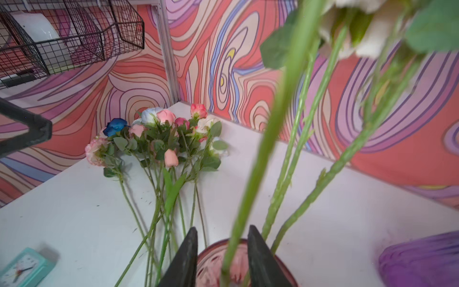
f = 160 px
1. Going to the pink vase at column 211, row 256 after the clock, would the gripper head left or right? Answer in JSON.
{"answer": "right"}
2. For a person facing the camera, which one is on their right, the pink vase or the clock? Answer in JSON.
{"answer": "the clock"}
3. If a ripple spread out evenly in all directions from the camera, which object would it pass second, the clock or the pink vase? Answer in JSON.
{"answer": "the clock"}
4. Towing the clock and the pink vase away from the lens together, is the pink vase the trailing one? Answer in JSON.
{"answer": "yes"}
